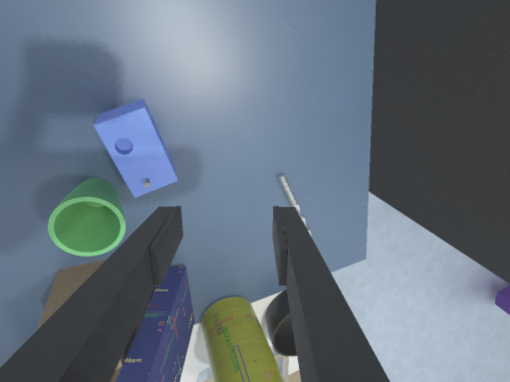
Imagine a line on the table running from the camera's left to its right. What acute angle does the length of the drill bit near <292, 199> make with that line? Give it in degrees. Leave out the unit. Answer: 65
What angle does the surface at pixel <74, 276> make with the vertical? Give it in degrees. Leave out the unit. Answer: 0
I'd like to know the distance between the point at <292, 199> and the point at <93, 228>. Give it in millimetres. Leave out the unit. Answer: 189
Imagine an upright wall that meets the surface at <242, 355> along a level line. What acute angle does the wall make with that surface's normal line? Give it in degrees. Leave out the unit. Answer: 90
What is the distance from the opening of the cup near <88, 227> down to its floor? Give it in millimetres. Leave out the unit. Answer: 55
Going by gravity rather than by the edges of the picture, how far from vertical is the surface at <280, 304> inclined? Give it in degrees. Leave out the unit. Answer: 9
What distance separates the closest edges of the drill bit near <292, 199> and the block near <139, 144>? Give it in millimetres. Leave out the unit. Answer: 104
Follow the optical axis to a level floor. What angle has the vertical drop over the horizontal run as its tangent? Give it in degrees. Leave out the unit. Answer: 58
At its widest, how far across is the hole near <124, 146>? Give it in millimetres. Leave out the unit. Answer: 12
